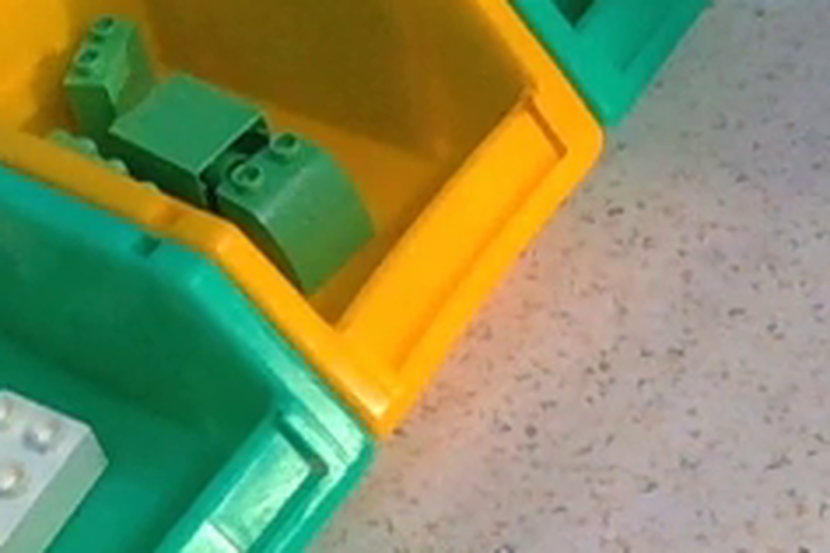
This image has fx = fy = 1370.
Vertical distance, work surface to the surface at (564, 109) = 4.3 cm.
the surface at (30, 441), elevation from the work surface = 2.5 cm.
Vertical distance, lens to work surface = 31.3 cm.
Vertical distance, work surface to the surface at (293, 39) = 3.5 cm.
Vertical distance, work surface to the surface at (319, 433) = 4.1 cm.
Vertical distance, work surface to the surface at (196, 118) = 3.6 cm.
